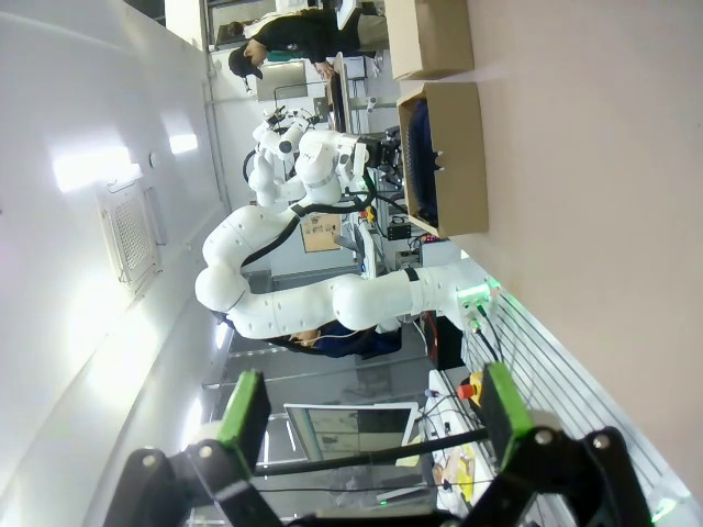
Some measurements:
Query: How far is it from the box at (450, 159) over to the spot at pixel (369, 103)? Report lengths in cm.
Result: 178.4 centimeters
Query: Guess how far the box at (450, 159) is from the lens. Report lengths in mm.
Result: 582 millimeters
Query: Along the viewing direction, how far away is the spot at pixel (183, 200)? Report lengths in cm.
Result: 387.8 centimeters
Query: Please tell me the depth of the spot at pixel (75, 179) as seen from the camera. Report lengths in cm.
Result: 193.6 centimeters
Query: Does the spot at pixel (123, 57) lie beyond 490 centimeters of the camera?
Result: no
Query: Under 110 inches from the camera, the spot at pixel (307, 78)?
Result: no
